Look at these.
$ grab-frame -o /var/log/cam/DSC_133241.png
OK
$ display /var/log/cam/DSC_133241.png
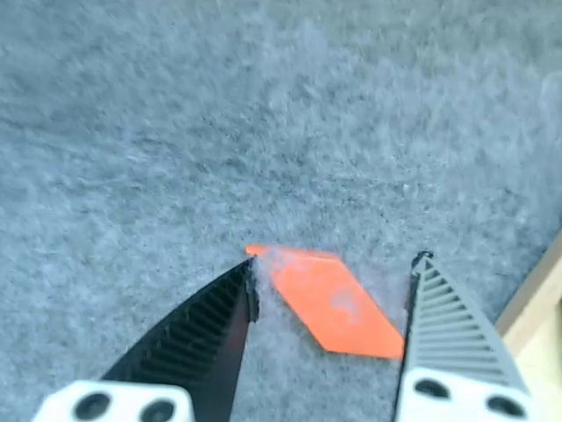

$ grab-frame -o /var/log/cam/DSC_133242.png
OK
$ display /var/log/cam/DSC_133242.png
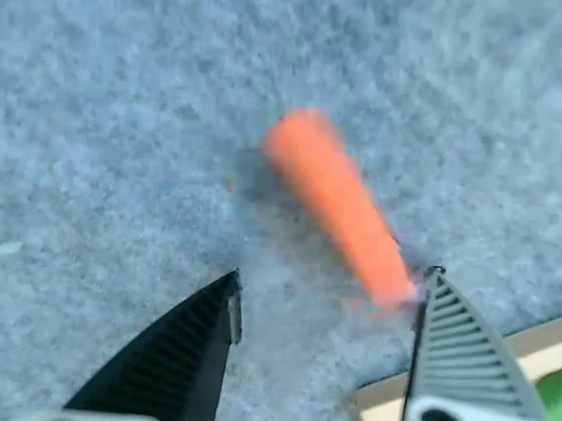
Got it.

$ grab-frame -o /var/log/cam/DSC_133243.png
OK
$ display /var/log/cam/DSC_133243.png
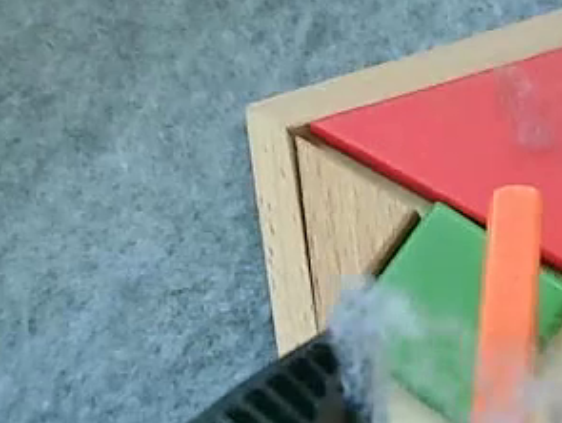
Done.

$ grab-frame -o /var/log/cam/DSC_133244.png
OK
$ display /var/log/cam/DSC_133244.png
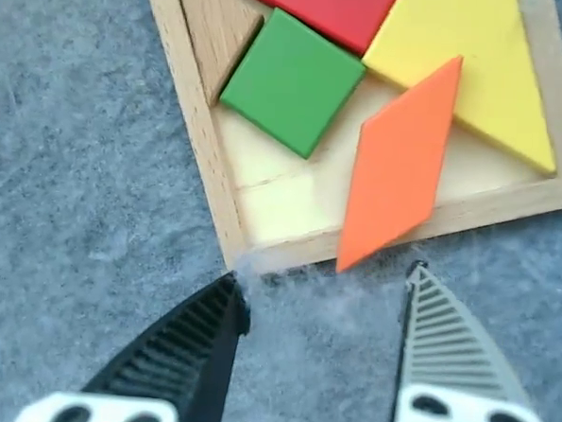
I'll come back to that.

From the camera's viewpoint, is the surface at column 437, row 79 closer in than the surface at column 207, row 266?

Yes

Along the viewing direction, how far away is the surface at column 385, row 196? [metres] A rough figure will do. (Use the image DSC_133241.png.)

0.15 m

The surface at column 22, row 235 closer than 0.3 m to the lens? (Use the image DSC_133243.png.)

Yes

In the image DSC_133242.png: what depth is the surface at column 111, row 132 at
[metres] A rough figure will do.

0.11 m

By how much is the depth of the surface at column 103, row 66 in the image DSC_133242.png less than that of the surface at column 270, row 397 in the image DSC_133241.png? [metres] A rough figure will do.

0.06 m

